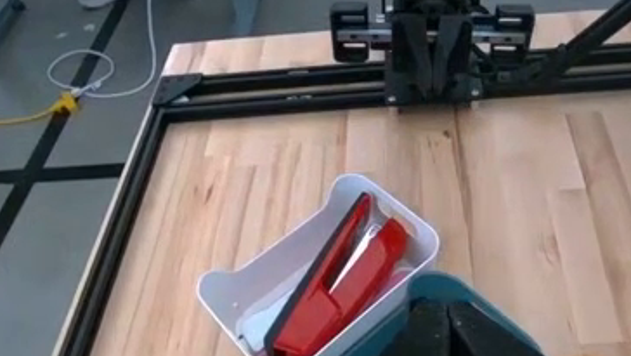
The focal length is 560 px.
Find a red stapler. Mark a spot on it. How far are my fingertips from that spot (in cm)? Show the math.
Where the fingertips would meet: at (448, 329), depth ~ 11.0 cm
Red stapler: at (359, 257), depth ~ 52.1 cm
Ahead = object depth - fingertip depth = 52.1 - 11.0 = 41.1 cm
Right of the fingertips ~ -4.4 cm
Down from the fingertips ~ 0.6 cm
Total distance = sqrt(ahead**2 + right**2 + down**2) = sqrt(41.1**2 + (-4.4)**2 + 0.6**2) = 41.3 cm
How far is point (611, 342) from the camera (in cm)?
52.5
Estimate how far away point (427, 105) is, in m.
0.75
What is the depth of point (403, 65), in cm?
50.9
